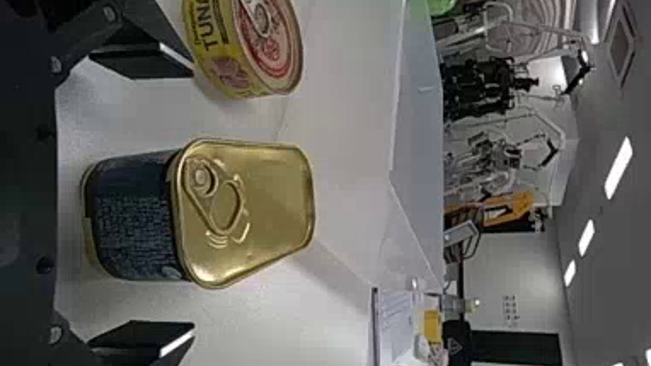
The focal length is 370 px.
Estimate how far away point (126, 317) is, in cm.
15.4
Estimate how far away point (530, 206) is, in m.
5.784
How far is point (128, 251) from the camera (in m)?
0.132
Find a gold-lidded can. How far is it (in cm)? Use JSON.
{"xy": [200, 211], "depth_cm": 13.3}
